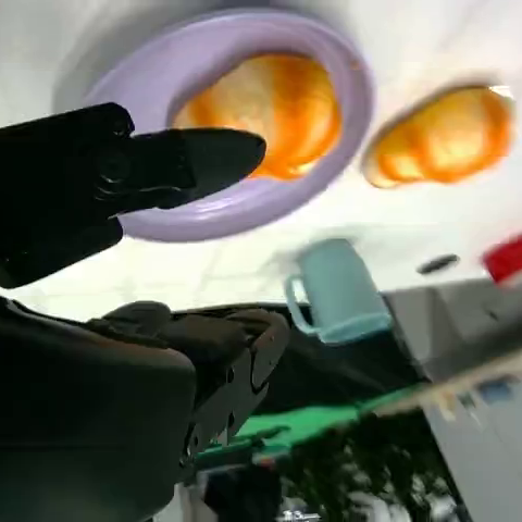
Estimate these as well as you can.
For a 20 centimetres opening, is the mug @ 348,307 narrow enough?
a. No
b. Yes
b
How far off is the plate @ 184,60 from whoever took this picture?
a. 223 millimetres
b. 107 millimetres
a
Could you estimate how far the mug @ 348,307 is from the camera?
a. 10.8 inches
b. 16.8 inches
b
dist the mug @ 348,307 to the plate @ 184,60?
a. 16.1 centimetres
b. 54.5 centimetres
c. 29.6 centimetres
c
